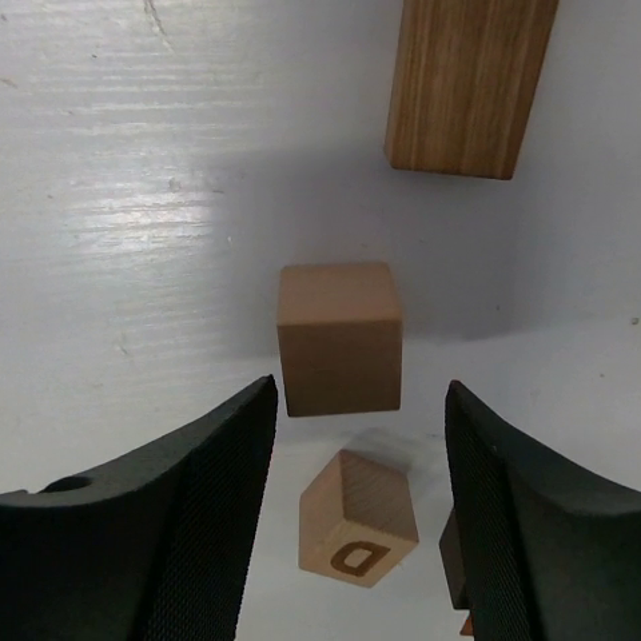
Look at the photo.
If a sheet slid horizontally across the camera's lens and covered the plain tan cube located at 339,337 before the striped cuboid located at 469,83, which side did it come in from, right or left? Left
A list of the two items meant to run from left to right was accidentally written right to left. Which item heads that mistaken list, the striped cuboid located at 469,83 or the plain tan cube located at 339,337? The striped cuboid
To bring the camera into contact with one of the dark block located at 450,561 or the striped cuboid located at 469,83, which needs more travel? The dark block
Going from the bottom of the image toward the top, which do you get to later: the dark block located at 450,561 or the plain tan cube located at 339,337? The plain tan cube
